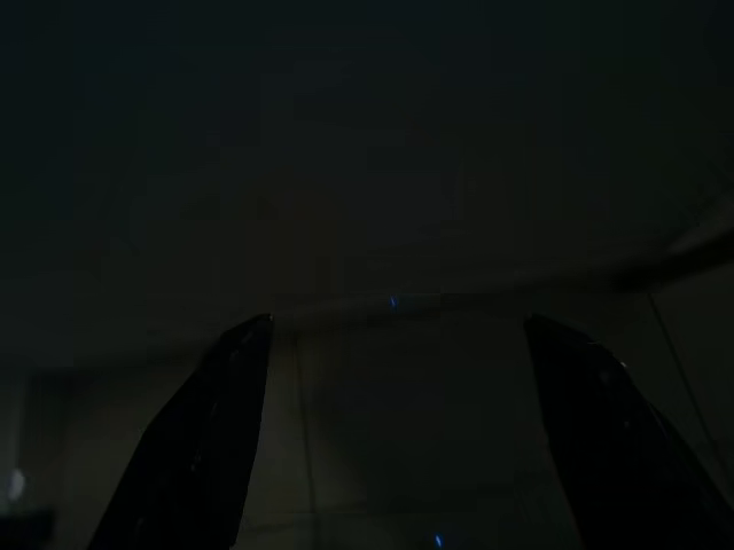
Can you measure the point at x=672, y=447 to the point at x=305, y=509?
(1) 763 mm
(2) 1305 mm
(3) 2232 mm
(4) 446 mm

1

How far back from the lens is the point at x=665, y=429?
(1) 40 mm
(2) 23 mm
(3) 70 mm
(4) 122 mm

3

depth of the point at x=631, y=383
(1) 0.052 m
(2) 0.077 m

2

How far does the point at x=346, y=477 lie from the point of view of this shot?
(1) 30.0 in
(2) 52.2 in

1

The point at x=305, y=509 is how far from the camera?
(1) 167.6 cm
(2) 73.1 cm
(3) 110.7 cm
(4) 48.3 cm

2

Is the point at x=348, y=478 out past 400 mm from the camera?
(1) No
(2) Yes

2

